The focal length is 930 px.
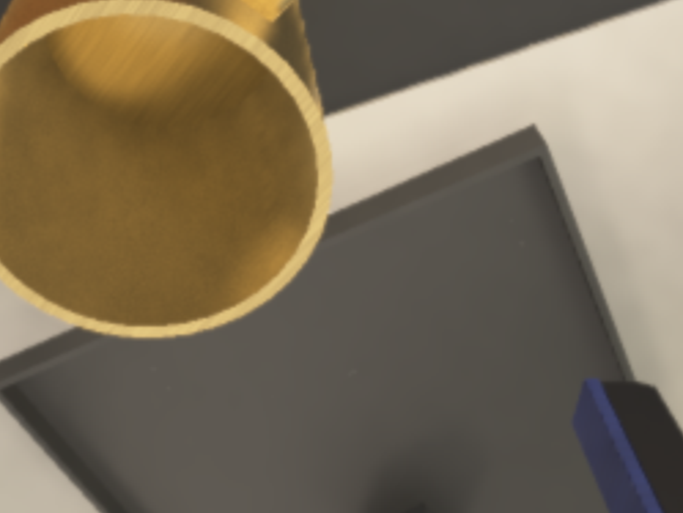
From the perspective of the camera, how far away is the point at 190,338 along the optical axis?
334 mm

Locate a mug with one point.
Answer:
(160, 113)

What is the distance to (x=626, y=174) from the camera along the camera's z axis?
31.9 centimetres

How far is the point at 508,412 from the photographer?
1.217 feet

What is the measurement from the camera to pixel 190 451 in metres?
0.37

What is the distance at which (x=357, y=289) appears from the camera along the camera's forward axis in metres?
0.33

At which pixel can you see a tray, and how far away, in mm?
[366, 432], 369 mm

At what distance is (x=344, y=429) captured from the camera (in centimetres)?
36.7

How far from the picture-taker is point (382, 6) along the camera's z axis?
0.28 meters

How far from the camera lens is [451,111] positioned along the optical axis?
29.8 centimetres
